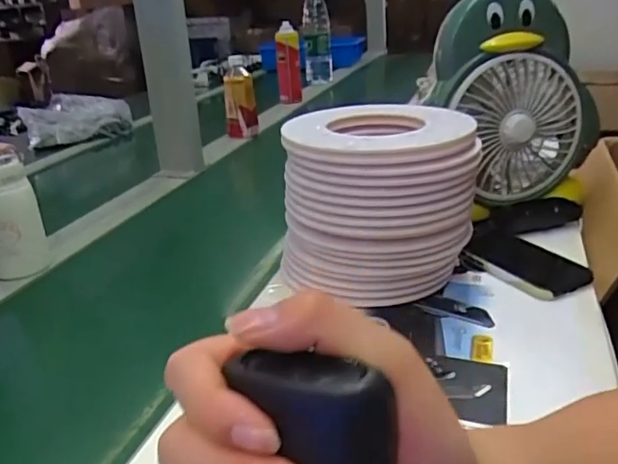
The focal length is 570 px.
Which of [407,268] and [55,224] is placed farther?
[55,224]

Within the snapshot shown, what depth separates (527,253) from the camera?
2.422ft

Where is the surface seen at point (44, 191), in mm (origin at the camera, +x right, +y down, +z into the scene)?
(-676, -105, 1407)

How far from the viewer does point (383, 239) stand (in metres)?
0.546

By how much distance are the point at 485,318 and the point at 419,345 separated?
0.084 meters

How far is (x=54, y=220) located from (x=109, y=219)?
69.1 cm

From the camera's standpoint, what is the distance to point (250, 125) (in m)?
1.336

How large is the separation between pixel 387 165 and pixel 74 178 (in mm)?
1132

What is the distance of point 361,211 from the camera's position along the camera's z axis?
534 mm

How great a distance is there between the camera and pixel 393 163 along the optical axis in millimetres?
514

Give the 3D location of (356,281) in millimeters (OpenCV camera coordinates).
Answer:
(47, 49, 570)

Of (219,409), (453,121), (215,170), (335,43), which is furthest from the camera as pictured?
(335,43)

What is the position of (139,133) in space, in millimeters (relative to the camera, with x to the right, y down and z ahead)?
(-473, -275, 1554)

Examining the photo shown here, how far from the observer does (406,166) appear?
0.515 m

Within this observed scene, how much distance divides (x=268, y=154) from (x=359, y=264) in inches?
32.21

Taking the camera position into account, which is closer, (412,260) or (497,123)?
(412,260)

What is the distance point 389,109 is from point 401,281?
205mm

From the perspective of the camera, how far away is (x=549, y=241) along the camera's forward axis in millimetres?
749

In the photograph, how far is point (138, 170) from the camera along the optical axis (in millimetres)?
1531

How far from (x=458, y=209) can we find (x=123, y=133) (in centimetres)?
117.4

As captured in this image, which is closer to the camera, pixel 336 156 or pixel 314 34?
pixel 336 156

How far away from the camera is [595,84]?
219.8cm

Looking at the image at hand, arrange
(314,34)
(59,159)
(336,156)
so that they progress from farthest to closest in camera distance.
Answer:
(314,34) > (59,159) > (336,156)
